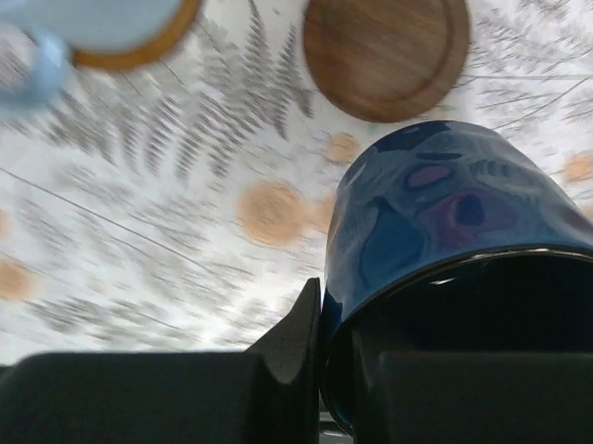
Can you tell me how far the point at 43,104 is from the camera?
22.9 centimetres

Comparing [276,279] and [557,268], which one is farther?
[276,279]

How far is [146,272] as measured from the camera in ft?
0.921

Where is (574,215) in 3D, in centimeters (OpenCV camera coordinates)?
(7.0, -0.2, 10.1)

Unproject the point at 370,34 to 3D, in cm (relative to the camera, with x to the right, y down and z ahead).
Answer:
(4.0, -10.0, 22.8)

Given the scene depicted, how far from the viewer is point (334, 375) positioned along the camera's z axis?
0.343 feet

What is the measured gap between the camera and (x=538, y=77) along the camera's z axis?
0.226 metres

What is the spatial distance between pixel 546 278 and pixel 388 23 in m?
0.158

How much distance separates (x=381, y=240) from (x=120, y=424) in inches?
3.19

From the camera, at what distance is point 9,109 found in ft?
0.679

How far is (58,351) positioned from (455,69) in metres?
0.304

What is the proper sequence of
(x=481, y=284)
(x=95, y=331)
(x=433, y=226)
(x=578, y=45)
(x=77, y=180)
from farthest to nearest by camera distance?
(x=95, y=331) > (x=77, y=180) > (x=578, y=45) > (x=481, y=284) > (x=433, y=226)

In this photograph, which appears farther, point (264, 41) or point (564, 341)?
point (264, 41)

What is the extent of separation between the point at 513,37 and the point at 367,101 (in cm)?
8.6

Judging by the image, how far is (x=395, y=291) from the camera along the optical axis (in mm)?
93

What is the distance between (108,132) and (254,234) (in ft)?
0.333

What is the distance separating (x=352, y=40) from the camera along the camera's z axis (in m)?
0.230

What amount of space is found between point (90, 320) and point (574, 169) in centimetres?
31.4

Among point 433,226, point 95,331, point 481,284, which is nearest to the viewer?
point 433,226

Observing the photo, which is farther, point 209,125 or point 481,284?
point 209,125

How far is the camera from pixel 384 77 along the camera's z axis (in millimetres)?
231

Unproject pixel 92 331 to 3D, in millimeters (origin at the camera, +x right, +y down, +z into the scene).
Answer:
(-131, 71, 295)

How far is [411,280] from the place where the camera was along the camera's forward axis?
9.1cm
